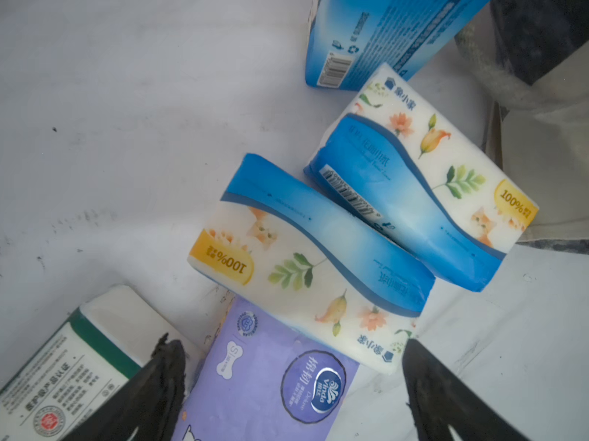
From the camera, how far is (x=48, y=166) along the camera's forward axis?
20.3cm

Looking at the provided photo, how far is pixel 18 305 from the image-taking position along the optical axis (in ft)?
0.665

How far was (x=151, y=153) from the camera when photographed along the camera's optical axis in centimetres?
21.2

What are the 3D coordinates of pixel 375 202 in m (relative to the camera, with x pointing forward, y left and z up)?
(0.144, -0.047, 0.010)

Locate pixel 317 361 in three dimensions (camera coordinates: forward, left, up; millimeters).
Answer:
(167, -15, -88)

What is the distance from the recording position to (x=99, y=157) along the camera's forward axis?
0.207 m

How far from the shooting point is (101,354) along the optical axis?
157 mm

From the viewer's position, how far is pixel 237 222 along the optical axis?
0.130 metres

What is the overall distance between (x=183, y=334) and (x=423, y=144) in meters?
0.230

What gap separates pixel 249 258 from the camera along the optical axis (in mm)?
131

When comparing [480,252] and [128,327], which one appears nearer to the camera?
[480,252]

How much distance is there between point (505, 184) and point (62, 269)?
1.084 ft

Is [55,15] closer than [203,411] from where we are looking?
No

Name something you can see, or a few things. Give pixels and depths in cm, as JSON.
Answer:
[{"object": "lilac pack", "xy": [270, 381], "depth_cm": 16.7}, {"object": "green-white pack", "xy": [60, 373], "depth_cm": 15.4}]

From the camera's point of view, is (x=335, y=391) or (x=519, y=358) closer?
(x=335, y=391)

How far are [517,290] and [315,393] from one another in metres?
0.232

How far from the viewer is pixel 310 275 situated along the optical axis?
13.5 cm

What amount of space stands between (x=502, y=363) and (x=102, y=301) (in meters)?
0.362
